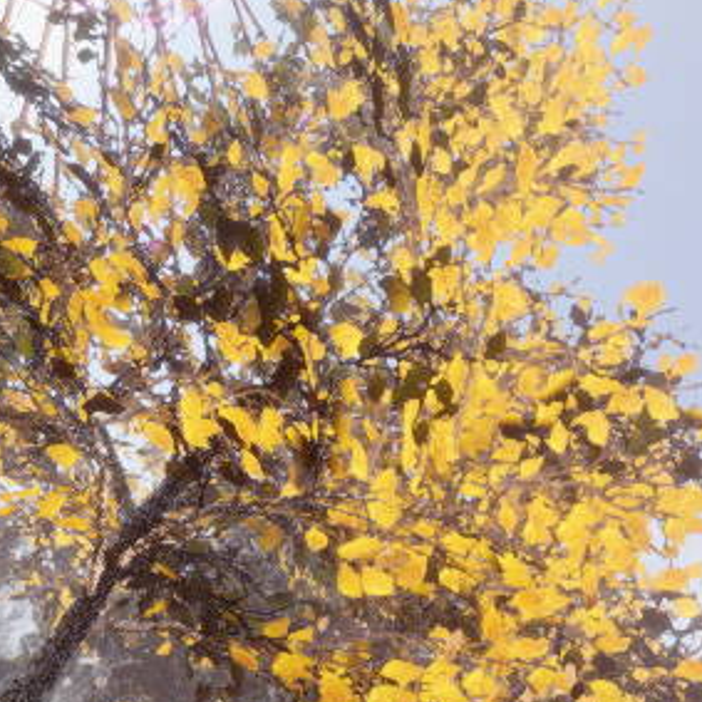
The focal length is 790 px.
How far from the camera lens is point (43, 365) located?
11113 millimetres

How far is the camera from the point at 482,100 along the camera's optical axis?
47.0ft

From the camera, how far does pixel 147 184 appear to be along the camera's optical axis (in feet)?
28.3

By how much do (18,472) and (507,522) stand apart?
45.4m

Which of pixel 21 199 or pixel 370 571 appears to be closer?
pixel 21 199

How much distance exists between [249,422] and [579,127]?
10162mm

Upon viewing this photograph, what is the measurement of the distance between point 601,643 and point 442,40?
10.2 metres

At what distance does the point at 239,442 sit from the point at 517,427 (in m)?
4.34

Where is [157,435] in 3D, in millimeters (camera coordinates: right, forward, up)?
(-2488, 9941, -1051)

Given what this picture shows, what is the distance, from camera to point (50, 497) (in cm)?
1467

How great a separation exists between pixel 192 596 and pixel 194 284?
643 cm

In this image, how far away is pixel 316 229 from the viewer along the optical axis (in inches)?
403

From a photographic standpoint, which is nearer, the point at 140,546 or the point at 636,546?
the point at 140,546

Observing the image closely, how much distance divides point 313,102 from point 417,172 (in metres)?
5.59

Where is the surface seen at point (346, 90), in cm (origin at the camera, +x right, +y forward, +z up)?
(-11, 1083, 361)

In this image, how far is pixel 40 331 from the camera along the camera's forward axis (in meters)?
9.49

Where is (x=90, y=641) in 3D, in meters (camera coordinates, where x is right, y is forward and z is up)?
(-16.45, 49.14, -18.03)

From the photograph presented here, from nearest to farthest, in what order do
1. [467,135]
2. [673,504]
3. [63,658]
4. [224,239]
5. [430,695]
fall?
1. [224,239]
2. [673,504]
3. [63,658]
4. [430,695]
5. [467,135]

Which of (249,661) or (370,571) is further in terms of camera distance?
(249,661)

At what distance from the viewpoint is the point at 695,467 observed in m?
11.8

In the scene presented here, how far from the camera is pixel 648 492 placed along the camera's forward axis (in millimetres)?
13113

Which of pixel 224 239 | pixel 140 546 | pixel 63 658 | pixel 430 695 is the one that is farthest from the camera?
pixel 430 695

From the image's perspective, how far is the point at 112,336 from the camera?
919 centimetres
